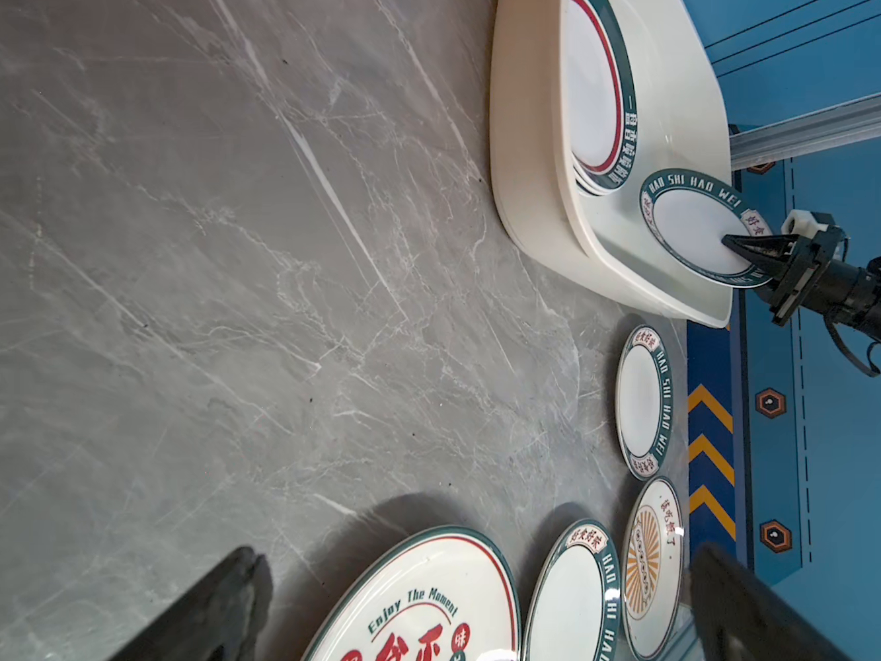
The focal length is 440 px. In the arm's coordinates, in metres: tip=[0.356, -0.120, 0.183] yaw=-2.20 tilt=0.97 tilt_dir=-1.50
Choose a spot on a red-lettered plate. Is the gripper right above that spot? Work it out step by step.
Red-lettered plate: at (409, 636)
Going straight down, the gripper lands at: (199, 461)
Offset right in the image: about 0.124 m
Offset up in the image: about -0.121 m
Image right, in the arm's axes = (cos(yaw), sin(yaw)) = (cos(-2.20), sin(-2.20)) = (-0.589, -0.808)
Image up, in the arm's axes = (-sin(yaw), cos(yaw)) = (0.808, -0.589)
Move = offset right * image right + offset up * image up = 0.124 * (-0.589, -0.808) + (-0.121) * (0.808, -0.589) = (-0.171, -0.029) m
Target = tip + move = (0.356, -0.120) + (-0.171, -0.029) = (0.185, -0.149) m
Distance to move = sqrt((-0.171)^2 + (-0.029)^2) = 0.173 m
Lined up (within 0.02 m)? 0.173 >= 0.02, so no
